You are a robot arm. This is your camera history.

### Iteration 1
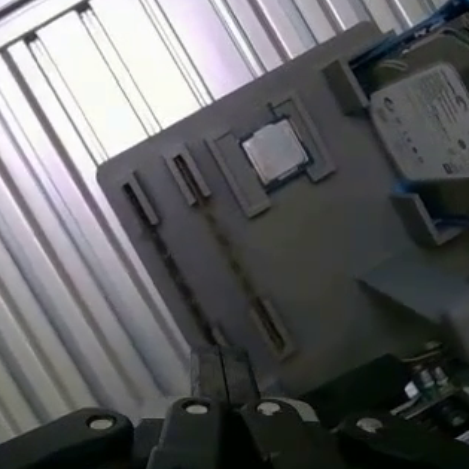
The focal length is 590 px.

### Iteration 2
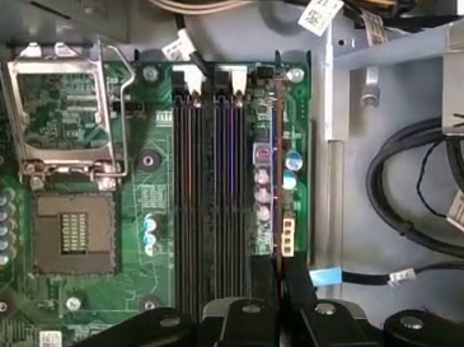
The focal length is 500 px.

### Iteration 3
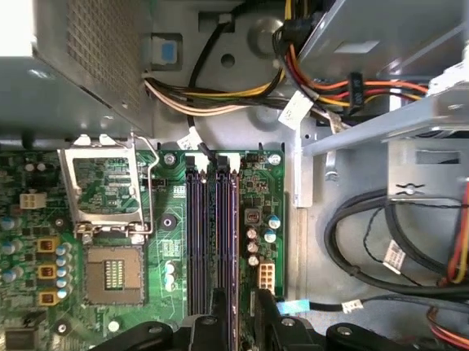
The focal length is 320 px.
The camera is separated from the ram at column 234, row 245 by 0.21 m.
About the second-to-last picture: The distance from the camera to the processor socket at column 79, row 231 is 0.25 m.
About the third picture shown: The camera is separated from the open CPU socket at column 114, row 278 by 0.22 m.
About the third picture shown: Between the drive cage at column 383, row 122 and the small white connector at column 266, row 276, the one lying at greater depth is the small white connector.
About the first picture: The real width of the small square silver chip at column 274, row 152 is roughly 0.03 m.
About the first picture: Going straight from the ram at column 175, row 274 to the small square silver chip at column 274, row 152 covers 0.10 m.
